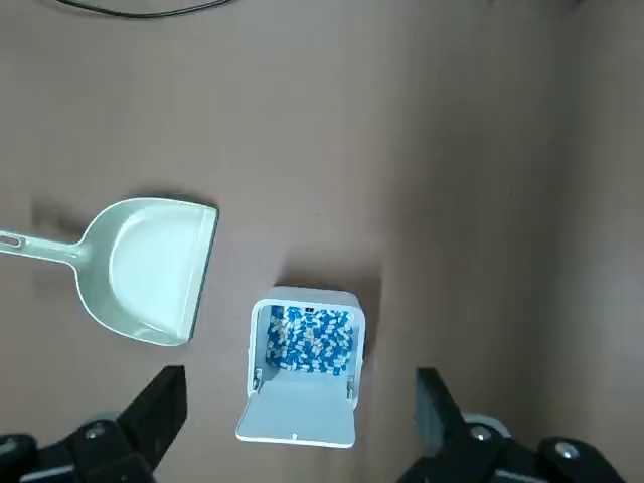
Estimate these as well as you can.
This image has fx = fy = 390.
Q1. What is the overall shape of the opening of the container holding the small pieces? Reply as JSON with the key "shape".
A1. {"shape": "rectangular"}

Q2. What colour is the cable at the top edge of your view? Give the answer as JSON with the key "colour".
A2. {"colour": "black"}

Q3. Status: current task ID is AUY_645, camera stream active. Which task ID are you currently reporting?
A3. AUY_645

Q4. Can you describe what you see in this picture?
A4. A pale green dustpan and an open white bin filled with small blue and white pieces are on a plain brownish-grey surface, with two black gripper fingers at the bottom and a cable at the top.

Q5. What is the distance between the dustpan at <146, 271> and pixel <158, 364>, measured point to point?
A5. 15.8 centimeters

